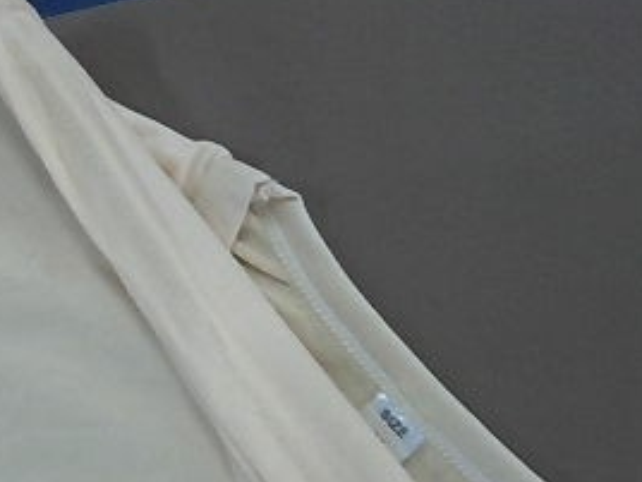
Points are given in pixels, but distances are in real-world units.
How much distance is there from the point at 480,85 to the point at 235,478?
14.2cm

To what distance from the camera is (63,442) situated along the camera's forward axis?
0.342 meters

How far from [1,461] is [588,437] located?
181 millimetres

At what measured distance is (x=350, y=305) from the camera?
34.8 cm

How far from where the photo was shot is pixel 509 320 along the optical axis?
13.84 inches

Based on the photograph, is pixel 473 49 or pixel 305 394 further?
pixel 473 49

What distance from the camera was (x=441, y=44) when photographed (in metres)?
0.353

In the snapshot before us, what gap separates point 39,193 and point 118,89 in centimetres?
5.3

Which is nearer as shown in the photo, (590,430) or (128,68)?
(590,430)

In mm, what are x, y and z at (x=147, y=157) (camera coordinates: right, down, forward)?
(-54, -26, 338)

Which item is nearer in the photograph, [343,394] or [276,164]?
[343,394]

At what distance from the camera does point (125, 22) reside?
37.2 centimetres

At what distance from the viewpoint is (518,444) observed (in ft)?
1.153

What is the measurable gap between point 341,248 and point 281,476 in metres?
0.077

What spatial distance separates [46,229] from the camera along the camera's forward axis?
340 mm

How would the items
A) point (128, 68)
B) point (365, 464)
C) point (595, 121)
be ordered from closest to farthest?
point (365, 464) < point (595, 121) < point (128, 68)

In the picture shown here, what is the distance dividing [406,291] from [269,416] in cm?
6.2

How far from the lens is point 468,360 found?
1.161 feet

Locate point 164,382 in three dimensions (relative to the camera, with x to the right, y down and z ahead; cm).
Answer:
(-4.8, 4.3, 33.6)

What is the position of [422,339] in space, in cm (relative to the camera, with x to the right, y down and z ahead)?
(3.2, 3.1, 35.6)

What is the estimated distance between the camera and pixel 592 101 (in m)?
0.346

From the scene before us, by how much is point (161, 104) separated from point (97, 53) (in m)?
0.030

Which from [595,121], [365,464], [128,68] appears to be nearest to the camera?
[365,464]
